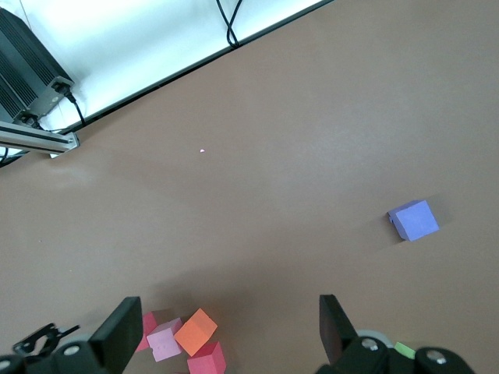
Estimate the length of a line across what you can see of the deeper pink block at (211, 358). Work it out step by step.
True size ≈ 8.1 cm
Endpoints: (189, 358), (224, 358)
Apparent size = 224 − 189 = 35 px
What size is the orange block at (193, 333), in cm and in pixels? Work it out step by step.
True size ≈ 8.3 cm
Endpoints: (181, 346), (210, 318)
Apparent size = √((210 − 181)² + (346 − 318)²) = 40 px
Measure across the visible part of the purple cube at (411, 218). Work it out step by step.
True size ≈ 6.7 cm
Endpoints: (405, 204), (420, 237)
Apparent size = √((420 − 405)² + (237 − 204)²) = 36 px
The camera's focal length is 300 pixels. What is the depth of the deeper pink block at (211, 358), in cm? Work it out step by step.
Depth = focal length × true size ÷ apparent size = 300 × 8.1 ÷ 35 = 69.4 cm
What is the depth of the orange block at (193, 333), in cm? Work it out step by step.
Depth = focal length × true size ÷ apparent size = 300 × 8.3 ÷ 40 = 62.2 cm
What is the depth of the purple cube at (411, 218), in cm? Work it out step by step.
Depth = focal length × true size ÷ apparent size = 300 × 6.7 ÷ 36 = 55.8 cm
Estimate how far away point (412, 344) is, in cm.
62.6
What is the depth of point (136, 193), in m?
0.733
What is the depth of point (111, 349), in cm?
11.6
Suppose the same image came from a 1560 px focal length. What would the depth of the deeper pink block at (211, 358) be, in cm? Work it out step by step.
Depth = focal length × true size ÷ apparent size = 1560 × 8.1 ÷ 35 = 361.0 cm
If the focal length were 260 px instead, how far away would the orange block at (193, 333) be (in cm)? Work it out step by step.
Depth = focal length × true size ÷ apparent size = 260 × 8.3 ÷ 40 = 54.0 cm
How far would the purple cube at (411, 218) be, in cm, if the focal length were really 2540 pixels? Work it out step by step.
Depth = focal length × true size ÷ apparent size = 2540 × 6.7 ÷ 36 = 472.7 cm
